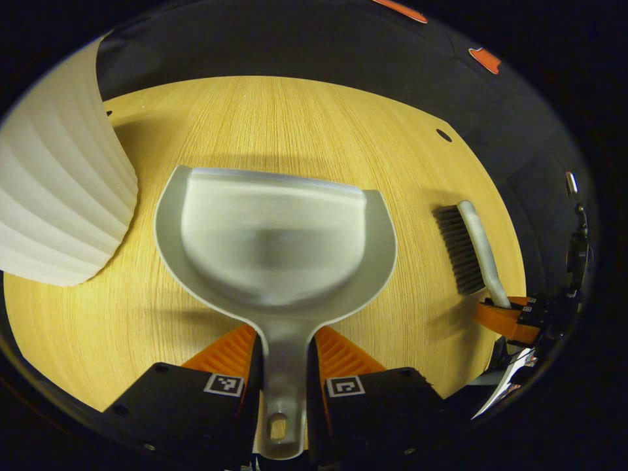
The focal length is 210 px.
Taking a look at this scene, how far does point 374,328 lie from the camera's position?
0.670 feet

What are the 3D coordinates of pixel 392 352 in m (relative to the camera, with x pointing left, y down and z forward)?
(-0.098, 0.153, 0.198)

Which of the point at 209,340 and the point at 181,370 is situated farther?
the point at 209,340

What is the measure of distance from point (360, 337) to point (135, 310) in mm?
239

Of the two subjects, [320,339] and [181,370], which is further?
[320,339]

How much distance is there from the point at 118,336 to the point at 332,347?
220 mm

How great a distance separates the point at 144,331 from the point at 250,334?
0.442ft

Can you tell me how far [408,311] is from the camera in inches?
8.74

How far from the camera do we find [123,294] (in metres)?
0.141

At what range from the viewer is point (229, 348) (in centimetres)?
9.1

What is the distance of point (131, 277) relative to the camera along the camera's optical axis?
0.497ft

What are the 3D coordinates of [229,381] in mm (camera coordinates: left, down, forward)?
(31, 67, 59)

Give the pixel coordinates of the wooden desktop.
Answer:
(282, 118)

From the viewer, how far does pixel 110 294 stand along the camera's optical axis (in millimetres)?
135

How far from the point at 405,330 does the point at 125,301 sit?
0.318 metres

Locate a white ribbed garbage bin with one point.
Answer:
[53, 190]

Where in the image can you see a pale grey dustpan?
(275, 242)

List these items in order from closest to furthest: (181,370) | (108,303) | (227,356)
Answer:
(181,370)
(227,356)
(108,303)

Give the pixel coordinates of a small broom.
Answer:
(471,252)

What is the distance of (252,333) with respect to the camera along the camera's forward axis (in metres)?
0.112

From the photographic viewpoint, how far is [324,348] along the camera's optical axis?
0.330ft
